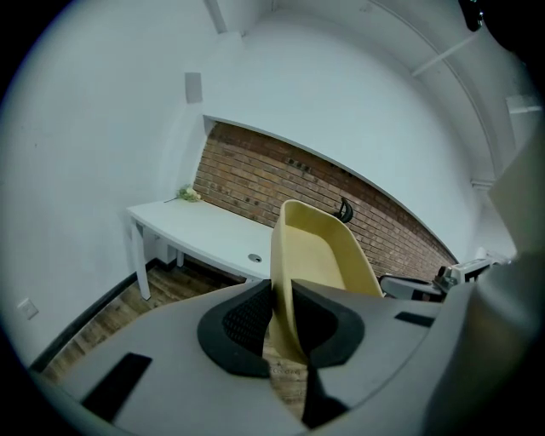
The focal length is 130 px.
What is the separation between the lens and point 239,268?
1.601 ft

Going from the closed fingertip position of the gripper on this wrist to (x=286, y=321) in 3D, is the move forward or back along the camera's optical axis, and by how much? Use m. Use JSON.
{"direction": "back", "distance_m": 0.028}

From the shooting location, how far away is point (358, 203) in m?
1.031

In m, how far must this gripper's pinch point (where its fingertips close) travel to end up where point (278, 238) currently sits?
0.036

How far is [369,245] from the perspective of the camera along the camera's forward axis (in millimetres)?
1125

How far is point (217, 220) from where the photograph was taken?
2.582 feet

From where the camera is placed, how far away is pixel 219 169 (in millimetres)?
969

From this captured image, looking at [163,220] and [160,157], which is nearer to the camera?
[163,220]

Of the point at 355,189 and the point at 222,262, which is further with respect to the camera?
the point at 355,189

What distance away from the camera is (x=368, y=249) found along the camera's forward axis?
1134 mm

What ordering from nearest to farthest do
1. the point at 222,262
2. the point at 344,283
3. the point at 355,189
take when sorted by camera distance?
1. the point at 344,283
2. the point at 222,262
3. the point at 355,189

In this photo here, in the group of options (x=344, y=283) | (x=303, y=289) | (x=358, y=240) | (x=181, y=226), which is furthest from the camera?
(x=358, y=240)

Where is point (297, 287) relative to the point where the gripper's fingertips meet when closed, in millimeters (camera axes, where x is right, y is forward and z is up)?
(10, -17, -2)

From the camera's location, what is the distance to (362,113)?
2.356 ft

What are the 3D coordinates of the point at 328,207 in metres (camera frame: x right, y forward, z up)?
(0.457, 1.041, 0.087)

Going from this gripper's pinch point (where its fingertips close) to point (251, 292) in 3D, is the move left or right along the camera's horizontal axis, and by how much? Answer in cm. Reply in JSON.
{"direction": "left", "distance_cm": 2.5}

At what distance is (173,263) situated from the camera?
1042 millimetres

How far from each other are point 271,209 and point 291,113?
73.4 cm

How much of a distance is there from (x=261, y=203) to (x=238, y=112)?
2.294ft

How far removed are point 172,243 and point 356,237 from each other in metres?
1.385

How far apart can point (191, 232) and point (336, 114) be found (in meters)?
1.193

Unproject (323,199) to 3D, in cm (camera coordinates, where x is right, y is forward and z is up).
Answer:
(40.6, 102.6, 15.0)

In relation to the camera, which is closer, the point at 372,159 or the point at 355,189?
the point at 372,159

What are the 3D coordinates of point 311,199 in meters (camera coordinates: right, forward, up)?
(0.303, 1.027, 0.148)

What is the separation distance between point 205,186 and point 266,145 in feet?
1.988

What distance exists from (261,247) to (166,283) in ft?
3.267

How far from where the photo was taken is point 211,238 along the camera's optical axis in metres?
0.578
